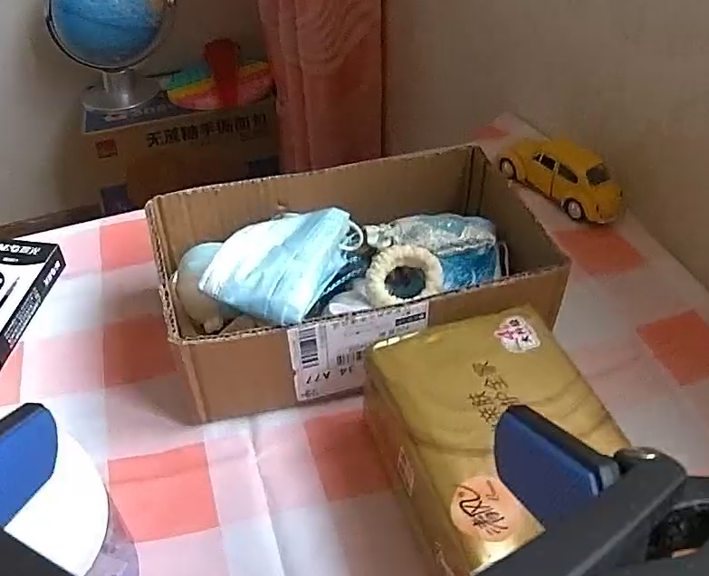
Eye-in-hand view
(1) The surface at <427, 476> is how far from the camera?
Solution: Close to 278mm.
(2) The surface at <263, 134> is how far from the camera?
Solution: Close to 1124mm.
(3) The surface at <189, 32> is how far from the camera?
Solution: Close to 1214mm.
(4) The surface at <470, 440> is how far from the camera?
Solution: Close to 286mm.
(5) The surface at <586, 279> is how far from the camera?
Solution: Close to 459mm.
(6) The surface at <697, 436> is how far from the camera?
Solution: Close to 350mm.
